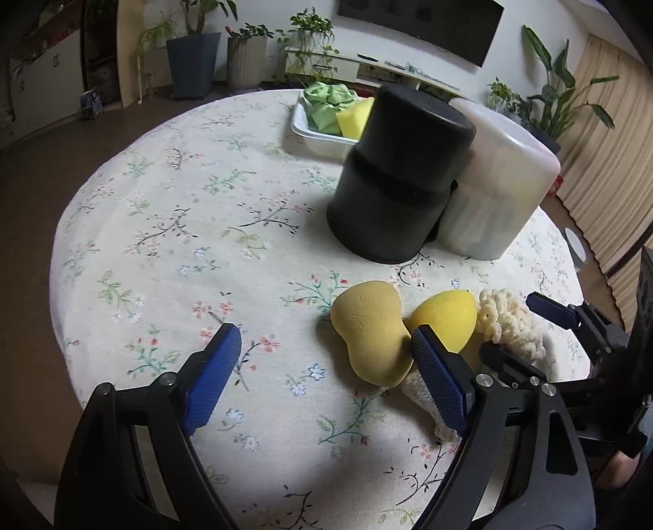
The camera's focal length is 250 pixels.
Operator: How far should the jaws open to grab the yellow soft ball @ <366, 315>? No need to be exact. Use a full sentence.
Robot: A gripper closing on the yellow soft ball @ <366, 315> needs an opening of about 31 millimeters.
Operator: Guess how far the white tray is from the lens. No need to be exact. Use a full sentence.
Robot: From where the picture was taken, the white tray is about 238 millimeters away.
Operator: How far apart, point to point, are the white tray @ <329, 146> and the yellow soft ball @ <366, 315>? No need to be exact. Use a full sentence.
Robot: The white tray @ <329, 146> and the yellow soft ball @ <366, 315> are 186 millimeters apart.
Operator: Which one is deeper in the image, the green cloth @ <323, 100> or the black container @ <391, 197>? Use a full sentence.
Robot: Comparing the green cloth @ <323, 100> and the black container @ <391, 197>, the more distant object is the green cloth.
